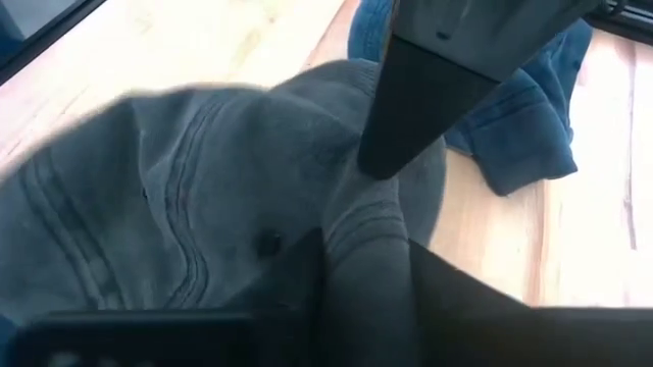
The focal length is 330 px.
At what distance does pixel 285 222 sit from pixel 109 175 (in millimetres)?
115

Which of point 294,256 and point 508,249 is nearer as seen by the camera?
point 294,256

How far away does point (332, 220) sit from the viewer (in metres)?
0.105

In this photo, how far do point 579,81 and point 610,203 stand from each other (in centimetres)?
13.4

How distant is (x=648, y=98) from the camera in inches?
12.35

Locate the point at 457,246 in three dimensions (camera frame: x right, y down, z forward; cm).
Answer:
(9.2, 4.2, 22.6)

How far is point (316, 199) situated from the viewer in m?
0.122

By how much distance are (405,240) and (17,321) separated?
205 mm

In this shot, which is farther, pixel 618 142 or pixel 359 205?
pixel 618 142

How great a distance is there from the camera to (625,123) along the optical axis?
0.970ft

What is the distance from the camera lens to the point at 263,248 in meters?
0.136

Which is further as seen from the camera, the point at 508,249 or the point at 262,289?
the point at 508,249

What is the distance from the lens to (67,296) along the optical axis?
0.179 m

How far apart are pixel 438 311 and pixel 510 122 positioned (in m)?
0.196

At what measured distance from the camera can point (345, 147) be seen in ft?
0.389

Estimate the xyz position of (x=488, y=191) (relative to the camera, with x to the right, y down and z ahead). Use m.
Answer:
(0.125, 0.004, 0.249)

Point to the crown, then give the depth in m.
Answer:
(362, 218), 0.096 m

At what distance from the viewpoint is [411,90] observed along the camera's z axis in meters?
0.084
